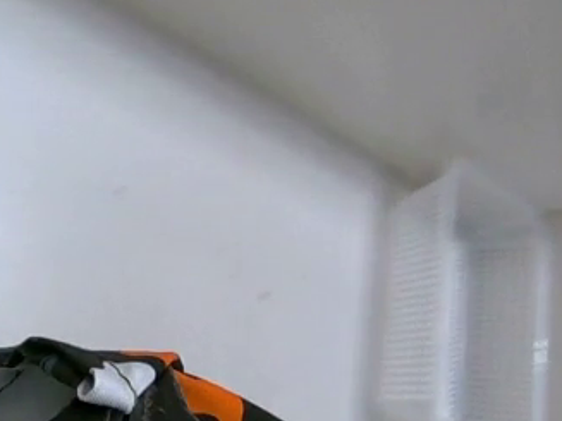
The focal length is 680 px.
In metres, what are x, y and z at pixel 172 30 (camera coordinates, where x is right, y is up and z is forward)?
(-0.103, 0.167, 0.651)

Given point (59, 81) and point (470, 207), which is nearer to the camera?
point (59, 81)

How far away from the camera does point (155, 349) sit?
0.613 m

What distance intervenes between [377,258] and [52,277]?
460 millimetres

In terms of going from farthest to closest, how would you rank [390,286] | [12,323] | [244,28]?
[390,286] > [244,28] > [12,323]

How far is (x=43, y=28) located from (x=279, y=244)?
0.334 meters

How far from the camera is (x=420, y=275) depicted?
33.35 inches

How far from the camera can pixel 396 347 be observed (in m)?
0.840

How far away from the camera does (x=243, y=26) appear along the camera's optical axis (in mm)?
637

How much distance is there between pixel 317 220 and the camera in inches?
32.33

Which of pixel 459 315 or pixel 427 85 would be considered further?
pixel 459 315

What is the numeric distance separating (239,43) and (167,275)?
228 mm

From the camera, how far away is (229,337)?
26.99 inches

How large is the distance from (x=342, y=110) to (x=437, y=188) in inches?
6.94

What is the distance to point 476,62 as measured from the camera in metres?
0.661

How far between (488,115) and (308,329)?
288 mm

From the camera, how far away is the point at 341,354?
0.813 meters

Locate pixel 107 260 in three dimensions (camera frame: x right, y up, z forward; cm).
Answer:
(-15.4, -4.3, 58.9)

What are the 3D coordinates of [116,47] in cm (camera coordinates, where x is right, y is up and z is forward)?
(-15.4, 15.2, 63.8)

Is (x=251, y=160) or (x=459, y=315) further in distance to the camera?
(x=459, y=315)

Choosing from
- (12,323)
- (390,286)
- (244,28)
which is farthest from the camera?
(390,286)

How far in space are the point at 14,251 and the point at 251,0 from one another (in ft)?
0.947

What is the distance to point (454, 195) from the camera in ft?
2.825
